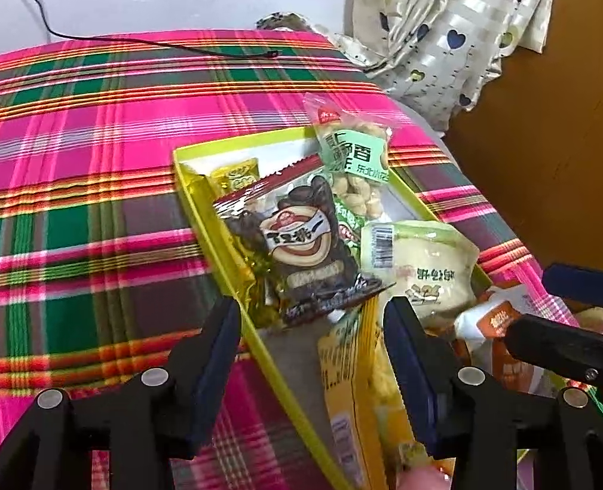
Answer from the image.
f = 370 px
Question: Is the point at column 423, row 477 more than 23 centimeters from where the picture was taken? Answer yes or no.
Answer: no

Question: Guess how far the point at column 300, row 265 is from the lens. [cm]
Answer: 18.2 centimeters

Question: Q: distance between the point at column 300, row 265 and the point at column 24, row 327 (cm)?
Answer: 17.0 centimeters

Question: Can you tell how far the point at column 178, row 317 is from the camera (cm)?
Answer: 20.4 centimeters

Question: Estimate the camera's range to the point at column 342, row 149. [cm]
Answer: 25.4 centimeters

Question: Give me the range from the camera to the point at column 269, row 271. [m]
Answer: 0.187 meters

